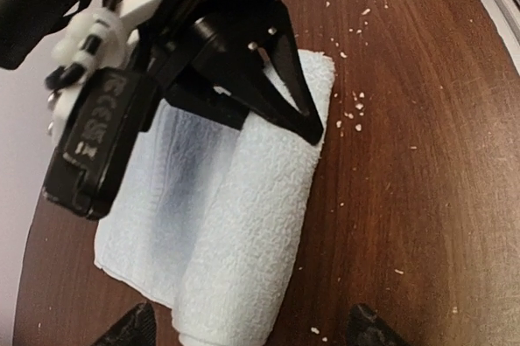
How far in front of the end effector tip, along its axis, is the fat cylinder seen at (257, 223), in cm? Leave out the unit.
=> 4.4
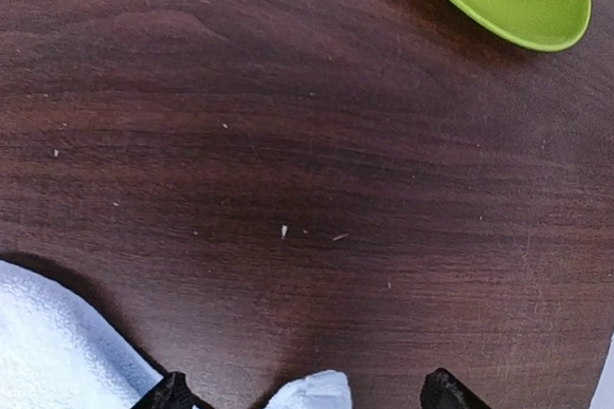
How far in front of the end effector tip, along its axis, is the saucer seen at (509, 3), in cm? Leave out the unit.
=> 12.6
